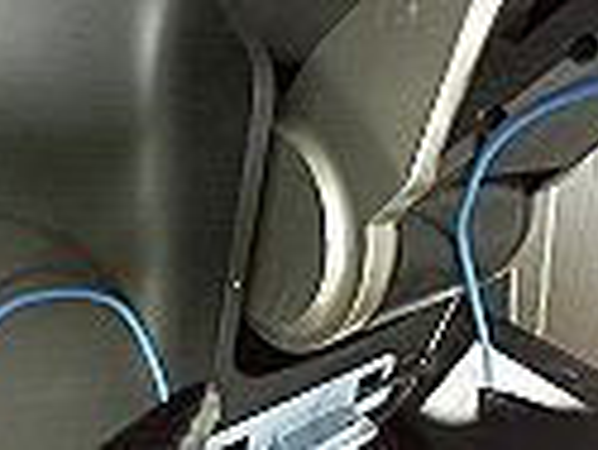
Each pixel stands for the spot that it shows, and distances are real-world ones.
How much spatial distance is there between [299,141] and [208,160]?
1.76 inches

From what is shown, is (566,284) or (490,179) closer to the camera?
(490,179)

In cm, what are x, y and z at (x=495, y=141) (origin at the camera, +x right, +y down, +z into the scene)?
(6.6, -2.8, 15.3)

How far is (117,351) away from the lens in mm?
219

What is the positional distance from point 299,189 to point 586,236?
137.3cm

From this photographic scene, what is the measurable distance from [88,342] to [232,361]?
0.08 m

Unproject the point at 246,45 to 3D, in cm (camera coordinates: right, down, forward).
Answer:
(-2.3, -7.8, 18.8)

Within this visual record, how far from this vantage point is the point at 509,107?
0.507ft

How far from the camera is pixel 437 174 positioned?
170 millimetres

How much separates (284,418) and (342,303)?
16.5 centimetres

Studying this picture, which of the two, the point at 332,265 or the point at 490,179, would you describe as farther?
the point at 490,179

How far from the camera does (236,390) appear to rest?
0.26 metres

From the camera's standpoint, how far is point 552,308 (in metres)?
1.63

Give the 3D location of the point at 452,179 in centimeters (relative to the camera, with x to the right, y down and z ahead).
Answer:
(6.2, -1.9, 18.4)

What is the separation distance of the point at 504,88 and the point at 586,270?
4.872 feet

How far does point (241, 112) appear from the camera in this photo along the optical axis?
193 mm

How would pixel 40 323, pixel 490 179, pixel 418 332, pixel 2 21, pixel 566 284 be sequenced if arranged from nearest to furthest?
pixel 2 21, pixel 40 323, pixel 490 179, pixel 418 332, pixel 566 284

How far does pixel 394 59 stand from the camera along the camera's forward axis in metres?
0.17

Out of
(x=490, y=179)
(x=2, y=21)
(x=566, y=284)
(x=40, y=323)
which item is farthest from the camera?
(x=566, y=284)

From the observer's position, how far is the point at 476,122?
0.523 feet

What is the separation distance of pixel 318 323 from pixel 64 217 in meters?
0.12

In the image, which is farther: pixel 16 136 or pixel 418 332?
pixel 418 332

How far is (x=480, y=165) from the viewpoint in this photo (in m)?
0.16
